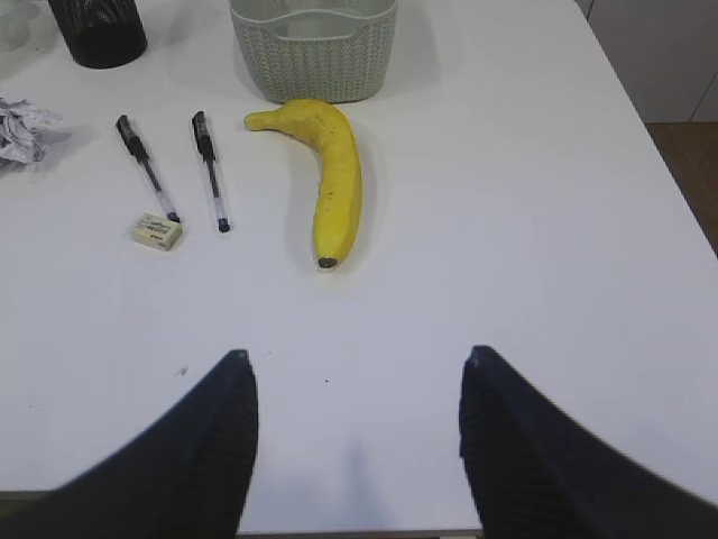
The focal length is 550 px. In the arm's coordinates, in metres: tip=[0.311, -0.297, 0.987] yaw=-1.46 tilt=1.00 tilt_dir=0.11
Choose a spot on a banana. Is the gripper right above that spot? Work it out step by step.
Banana: pixel (333, 179)
Spot straight below the gripper: (350, 512)
Gap right in the picture: about -0.010 m
Gap up in the picture: about 0.232 m
Picture right, in the arm's axes = (cos(yaw), sin(yaw)) = (cos(-1.46), sin(-1.46)) = (0.111, -0.994)
Picture up, in the arm's axes = (-sin(yaw), cos(yaw)) = (0.994, 0.111)
Move = gap right * picture right + gap up * picture up = -0.010 * (0.111, -0.994) + 0.232 * (0.994, 0.111) = (0.229, 0.036) m
New position = tip + move = (0.311, -0.297) + (0.229, 0.036) = (0.540, -0.261) m
Distance to move = sqrt(0.229^2 + 0.036^2) = 0.232 m
Lined up (within 0.02 m)? 0.232 >= 0.02, so no
